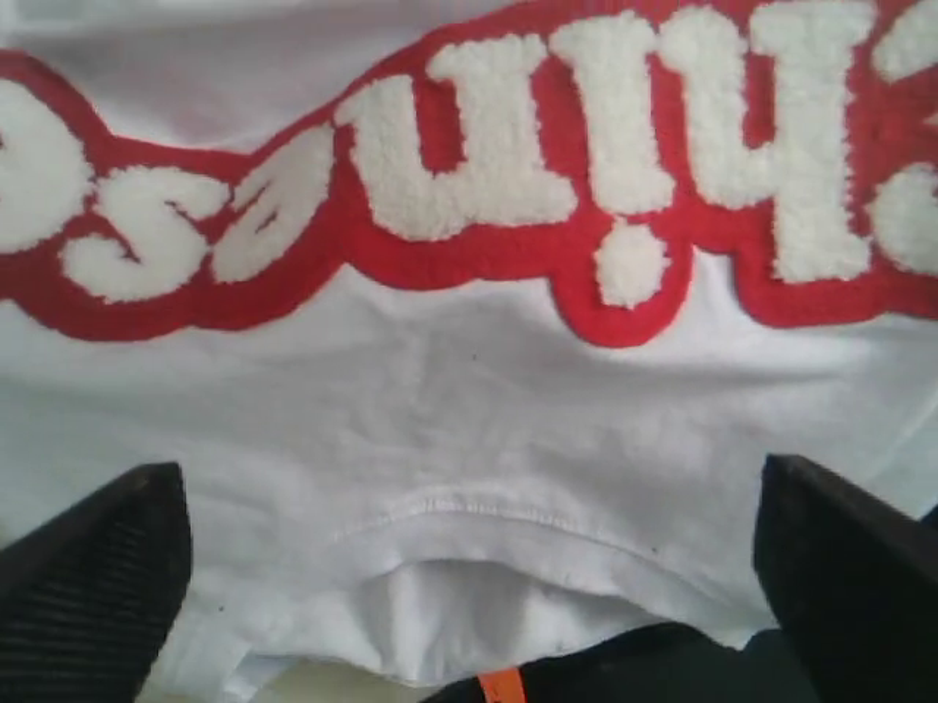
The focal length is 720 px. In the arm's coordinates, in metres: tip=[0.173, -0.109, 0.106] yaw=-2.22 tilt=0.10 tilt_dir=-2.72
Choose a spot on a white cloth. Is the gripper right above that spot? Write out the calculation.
White cloth: pixel (444, 489)
Going straight down, the gripper lands at: (451, 356)
Offset right in the picture: about -0.002 m
Offset up in the picture: about -0.048 m
Picture right, in the arm's axes = (cos(yaw), sin(yaw)) = (cos(-2.22), sin(-2.22)) = (-0.605, -0.797)
Picture up, in the arm's axes = (-sin(yaw), cos(yaw)) = (0.797, -0.605)
Move = offset right * picture right + offset up * picture up = -0.002 * (-0.605, -0.797) + (-0.048) * (0.797, -0.605) = (-0.037, 0.031) m
Goal = tip + move = (0.173, -0.109) + (-0.037, 0.031) = (0.136, -0.078) m
Length of the move = sqrt((-0.037)^2 + 0.031^2) = 0.048 m
Lined up (within 0.02 m)? 0.048 >= 0.02, so no
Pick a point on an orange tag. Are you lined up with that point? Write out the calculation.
Orange tag: pixel (506, 681)
Going straight down, the gripper lands at: (451, 356)
Offset right in the picture: about 0.021 m
Offset up in the picture: about -0.143 m
Picture right, in the arm's axes = (cos(yaw), sin(yaw)) = (cos(-2.22), sin(-2.22)) = (-0.605, -0.797)
Picture up, in the arm's axes = (-sin(yaw), cos(yaw)) = (0.797, -0.605)
Move = offset right * picture right + offset up * picture up = 0.021 * (-0.605, -0.797) + (-0.143) * (0.797, -0.605) = (-0.127, 0.070) m
Goal = tip + move = (0.173, -0.109) + (-0.127, 0.070) = (0.046, -0.039) m
Length of the move = sqrt((-0.127)^2 + 0.070^2) = 0.145 m
Lined up (within 0.02 m)? 0.145 >= 0.02, so no
